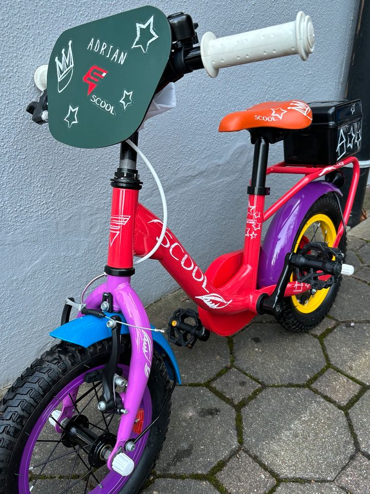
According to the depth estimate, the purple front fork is 734 mm from the camera.
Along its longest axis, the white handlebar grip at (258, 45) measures 112 mm.
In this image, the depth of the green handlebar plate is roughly 638 mm.
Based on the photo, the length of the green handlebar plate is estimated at 175 mm.
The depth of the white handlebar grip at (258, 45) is 580 mm.
